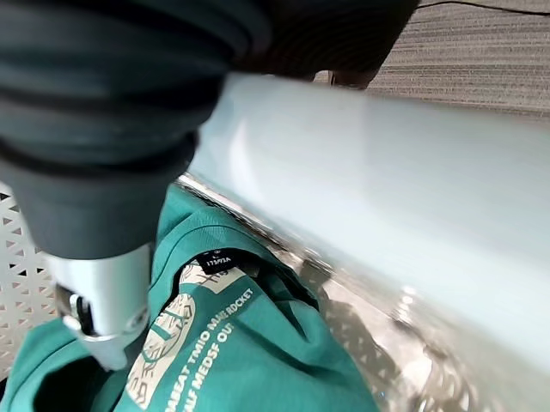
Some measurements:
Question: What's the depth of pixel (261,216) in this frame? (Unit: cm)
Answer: 6.9 cm

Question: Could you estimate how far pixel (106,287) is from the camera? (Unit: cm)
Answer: 6.7 cm

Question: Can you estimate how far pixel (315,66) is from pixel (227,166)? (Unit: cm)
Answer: 4.0 cm

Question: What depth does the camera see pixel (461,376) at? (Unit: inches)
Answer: 4.1 in

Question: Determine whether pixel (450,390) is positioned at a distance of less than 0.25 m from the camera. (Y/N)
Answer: Y

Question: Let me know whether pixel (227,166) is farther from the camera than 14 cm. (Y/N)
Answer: N

